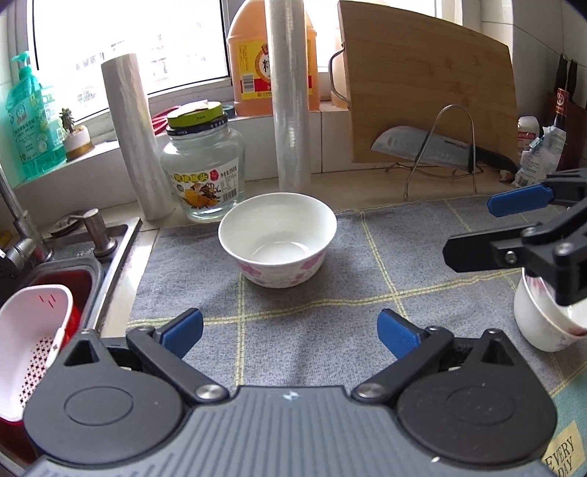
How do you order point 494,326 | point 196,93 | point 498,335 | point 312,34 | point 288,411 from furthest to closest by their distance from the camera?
point 196,93 > point 312,34 > point 494,326 > point 498,335 > point 288,411

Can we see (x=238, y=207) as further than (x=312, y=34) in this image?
No

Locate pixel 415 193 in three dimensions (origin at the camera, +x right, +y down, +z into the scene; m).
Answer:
(0.191, -0.081, 0.384)

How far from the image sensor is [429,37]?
282 mm

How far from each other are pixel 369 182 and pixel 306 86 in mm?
189

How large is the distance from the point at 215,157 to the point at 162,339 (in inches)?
10.13

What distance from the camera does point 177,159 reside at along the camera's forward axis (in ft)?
0.972

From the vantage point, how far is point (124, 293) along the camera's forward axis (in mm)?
263

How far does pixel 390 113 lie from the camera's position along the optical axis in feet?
1.065

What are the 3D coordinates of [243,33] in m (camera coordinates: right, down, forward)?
(-0.068, -0.307, 0.301)

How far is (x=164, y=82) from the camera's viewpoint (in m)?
0.428

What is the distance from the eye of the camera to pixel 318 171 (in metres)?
0.450

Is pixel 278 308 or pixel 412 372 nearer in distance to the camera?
pixel 412 372

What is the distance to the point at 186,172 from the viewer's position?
0.982 ft

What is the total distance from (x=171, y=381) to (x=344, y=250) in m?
0.248

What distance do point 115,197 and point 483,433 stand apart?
531mm

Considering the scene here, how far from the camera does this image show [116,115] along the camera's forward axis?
10.50 inches

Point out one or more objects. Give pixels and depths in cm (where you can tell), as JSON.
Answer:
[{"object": "white pink-flowered bowl", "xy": [276, 244], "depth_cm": 29.5}, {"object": "grey mat", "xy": [311, 323], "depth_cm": 22.6}, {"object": "stacked bowls", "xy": [543, 323]}]
